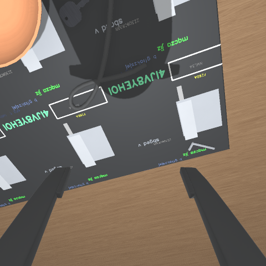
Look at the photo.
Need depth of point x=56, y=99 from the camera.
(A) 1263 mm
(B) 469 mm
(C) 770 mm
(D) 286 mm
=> (D) 286 mm
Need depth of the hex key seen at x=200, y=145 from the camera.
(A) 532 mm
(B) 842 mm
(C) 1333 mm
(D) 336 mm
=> (D) 336 mm
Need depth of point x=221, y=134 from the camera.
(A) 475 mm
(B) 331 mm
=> (B) 331 mm
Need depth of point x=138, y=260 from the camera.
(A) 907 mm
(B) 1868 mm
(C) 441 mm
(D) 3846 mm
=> (B) 1868 mm
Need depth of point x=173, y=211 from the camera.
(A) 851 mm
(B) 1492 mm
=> (B) 1492 mm
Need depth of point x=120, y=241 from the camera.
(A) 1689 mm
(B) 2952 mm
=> (A) 1689 mm
